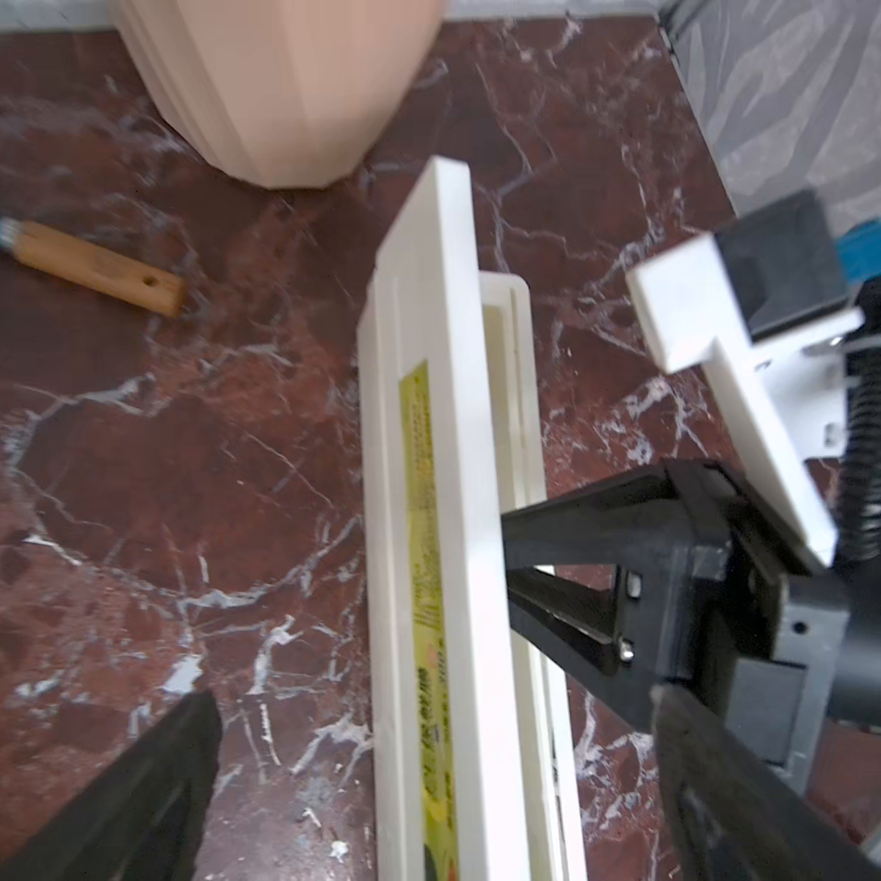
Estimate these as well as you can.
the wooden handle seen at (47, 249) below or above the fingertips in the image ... Above
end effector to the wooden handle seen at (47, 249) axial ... 21.2 centimeters
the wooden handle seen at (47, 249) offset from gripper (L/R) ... Left by 20.3 centimeters
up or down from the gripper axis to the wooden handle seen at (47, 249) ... Up
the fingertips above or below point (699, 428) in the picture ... Below
